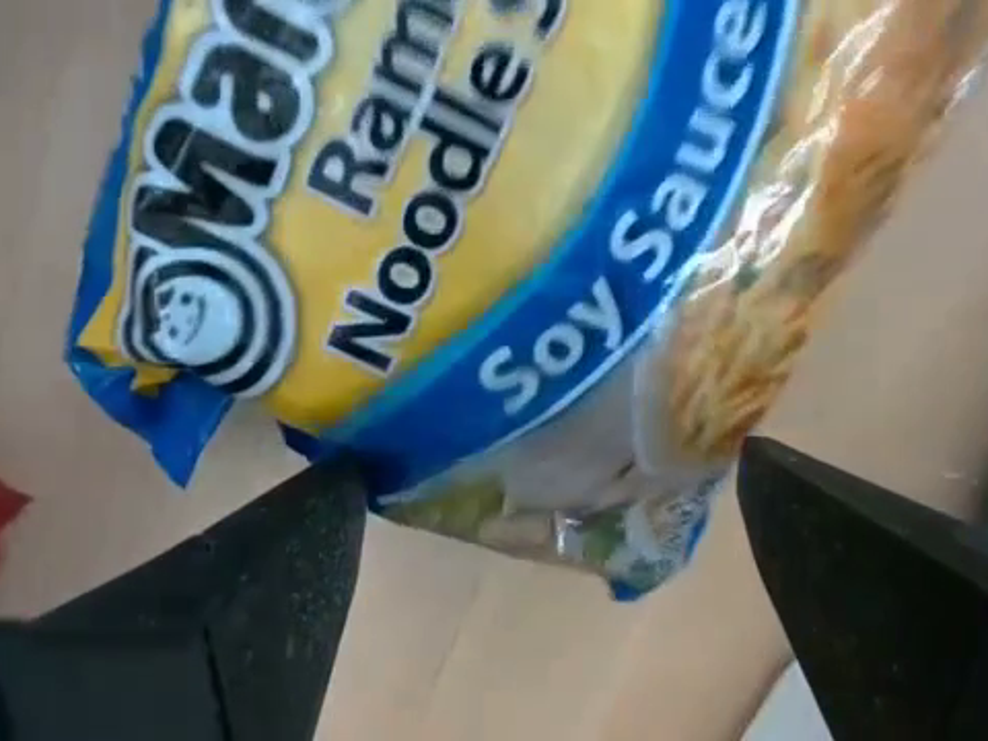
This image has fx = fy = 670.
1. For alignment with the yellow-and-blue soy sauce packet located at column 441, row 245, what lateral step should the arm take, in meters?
left 0.016 m
